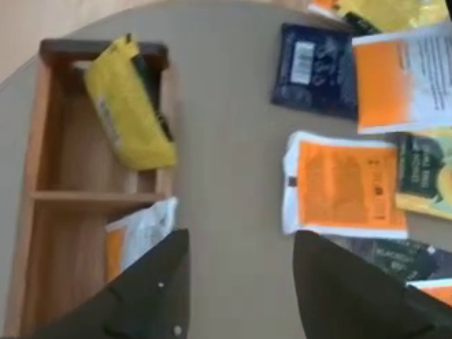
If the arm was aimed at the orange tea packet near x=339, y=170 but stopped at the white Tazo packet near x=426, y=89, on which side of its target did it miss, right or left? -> Right
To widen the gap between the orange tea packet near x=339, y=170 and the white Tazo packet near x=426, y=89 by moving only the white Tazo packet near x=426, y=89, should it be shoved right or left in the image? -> Right
